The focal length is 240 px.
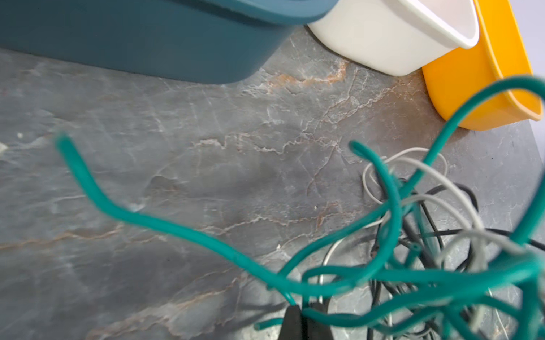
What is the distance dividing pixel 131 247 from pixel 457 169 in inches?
12.12

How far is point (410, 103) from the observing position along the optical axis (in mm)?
237

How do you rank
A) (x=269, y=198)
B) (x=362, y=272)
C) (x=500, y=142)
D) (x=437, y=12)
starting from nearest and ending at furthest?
(x=362, y=272) < (x=269, y=198) < (x=437, y=12) < (x=500, y=142)

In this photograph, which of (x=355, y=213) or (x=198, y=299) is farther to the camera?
(x=355, y=213)

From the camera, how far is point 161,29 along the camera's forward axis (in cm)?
8.5

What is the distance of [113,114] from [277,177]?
0.264 feet

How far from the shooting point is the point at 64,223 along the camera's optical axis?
96 mm

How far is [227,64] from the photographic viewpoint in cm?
11.0

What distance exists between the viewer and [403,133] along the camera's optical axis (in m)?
0.217

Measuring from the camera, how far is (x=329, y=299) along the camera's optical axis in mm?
136

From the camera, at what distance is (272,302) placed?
12.2 cm

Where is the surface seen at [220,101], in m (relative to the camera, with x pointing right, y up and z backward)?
(-0.027, 0.034, -0.137)

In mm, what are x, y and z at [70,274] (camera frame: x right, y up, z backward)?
(-70, -35, -93)

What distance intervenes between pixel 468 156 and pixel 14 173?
38.0 centimetres

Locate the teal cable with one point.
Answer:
(173, 226)

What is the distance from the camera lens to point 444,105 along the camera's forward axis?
0.244 m

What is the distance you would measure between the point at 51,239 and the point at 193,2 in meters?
0.088

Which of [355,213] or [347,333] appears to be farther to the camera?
[355,213]
